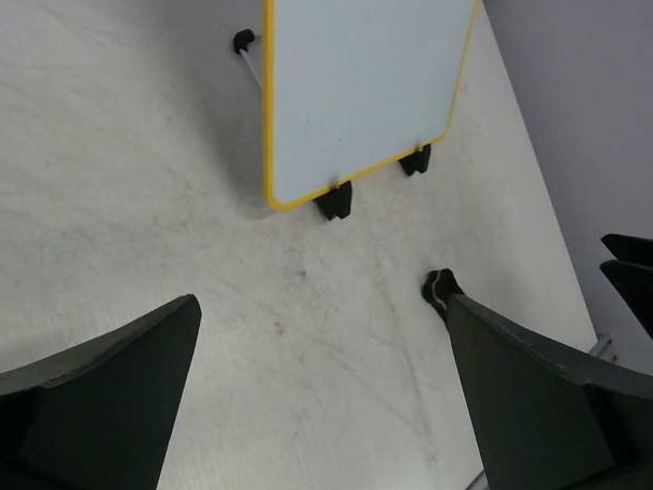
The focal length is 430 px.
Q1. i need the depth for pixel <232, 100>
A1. 0.338 m

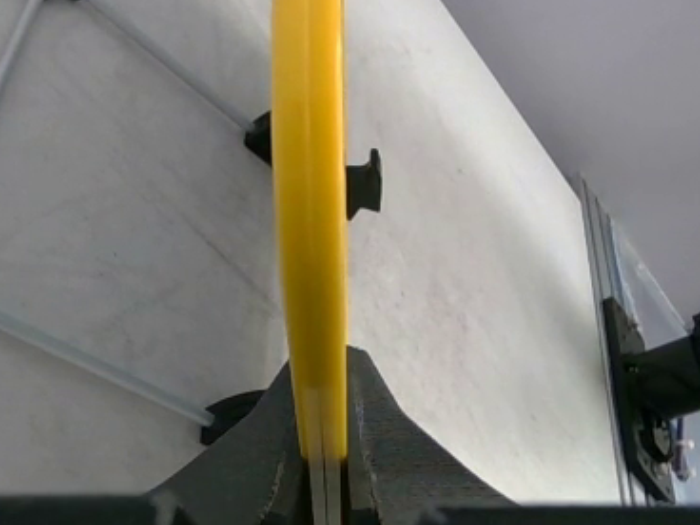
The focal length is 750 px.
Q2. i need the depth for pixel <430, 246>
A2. 0.445 m

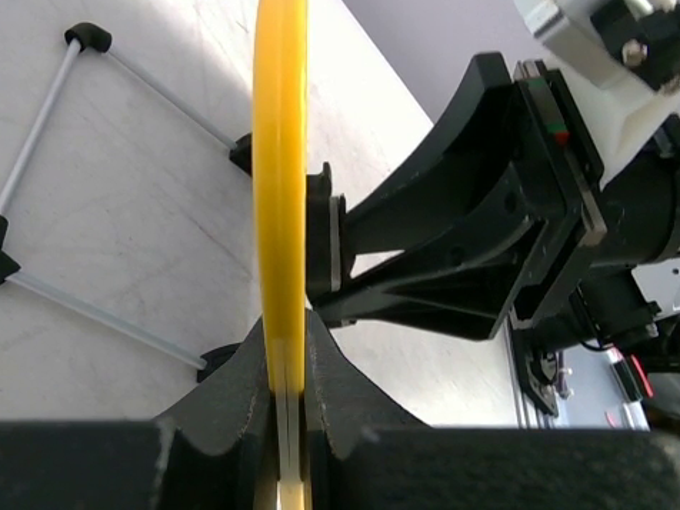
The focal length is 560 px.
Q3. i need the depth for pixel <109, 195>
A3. 0.244 m

